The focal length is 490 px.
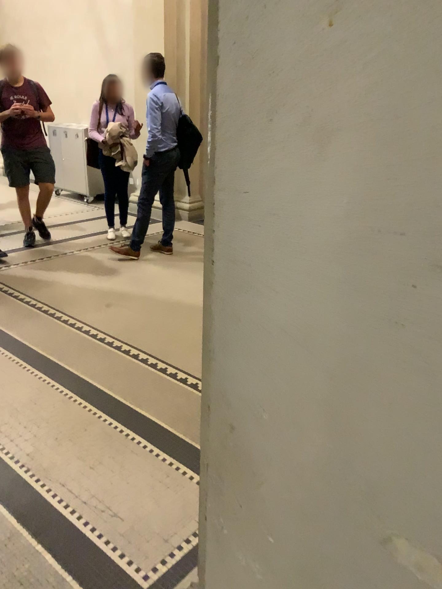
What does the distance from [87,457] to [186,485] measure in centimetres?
45

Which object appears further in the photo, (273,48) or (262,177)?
(262,177)

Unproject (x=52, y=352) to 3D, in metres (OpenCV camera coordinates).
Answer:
(-1.01, 0.35, 2.95)

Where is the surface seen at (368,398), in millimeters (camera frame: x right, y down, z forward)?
(173, 124, 581)

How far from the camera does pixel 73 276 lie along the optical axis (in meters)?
4.17

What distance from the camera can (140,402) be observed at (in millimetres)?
2469

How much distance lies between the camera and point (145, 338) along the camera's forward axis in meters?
3.12

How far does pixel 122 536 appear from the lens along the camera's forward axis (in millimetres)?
1717

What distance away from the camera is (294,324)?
623 millimetres

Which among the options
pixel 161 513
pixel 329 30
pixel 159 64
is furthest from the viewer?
pixel 159 64

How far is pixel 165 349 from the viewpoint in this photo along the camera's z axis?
2967mm

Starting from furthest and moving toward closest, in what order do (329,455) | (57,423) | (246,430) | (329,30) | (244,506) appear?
(57,423), (244,506), (246,430), (329,455), (329,30)

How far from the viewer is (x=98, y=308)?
355 centimetres

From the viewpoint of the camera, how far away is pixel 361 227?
0.53m

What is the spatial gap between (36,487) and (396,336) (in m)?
1.81

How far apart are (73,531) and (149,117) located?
3.52m

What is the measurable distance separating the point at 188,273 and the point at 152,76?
1726mm

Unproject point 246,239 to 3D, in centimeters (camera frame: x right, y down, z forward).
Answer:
(3, -7, 64)

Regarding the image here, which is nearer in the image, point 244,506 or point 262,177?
point 262,177

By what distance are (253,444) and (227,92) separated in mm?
485

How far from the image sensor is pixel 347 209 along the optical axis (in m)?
0.54

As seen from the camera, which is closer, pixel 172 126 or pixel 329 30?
pixel 329 30

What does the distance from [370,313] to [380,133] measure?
19 cm
